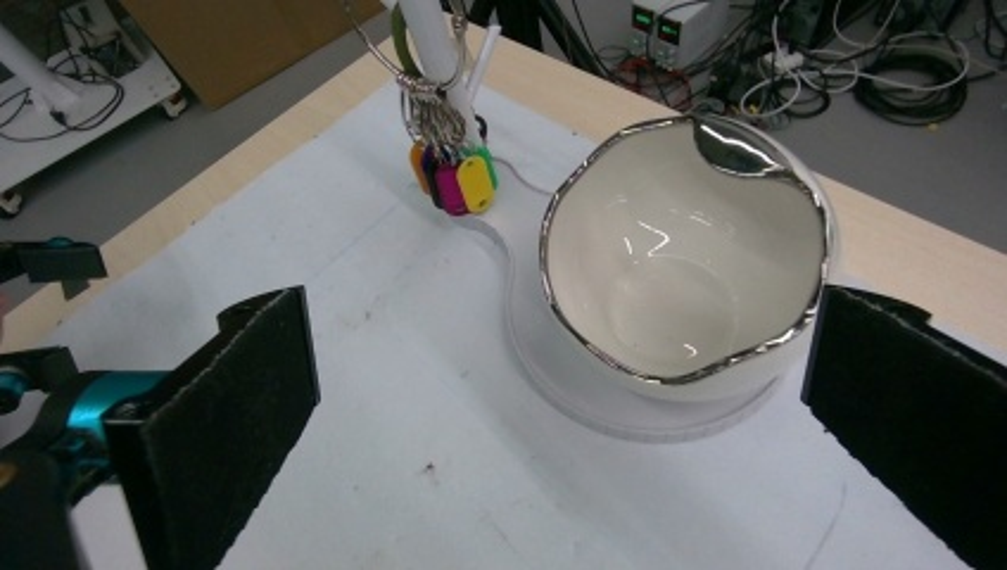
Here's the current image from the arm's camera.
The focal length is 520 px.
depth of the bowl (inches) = 11.2
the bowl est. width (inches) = 4.8
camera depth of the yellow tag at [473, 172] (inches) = 13.0
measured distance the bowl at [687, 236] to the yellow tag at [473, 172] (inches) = 5.4
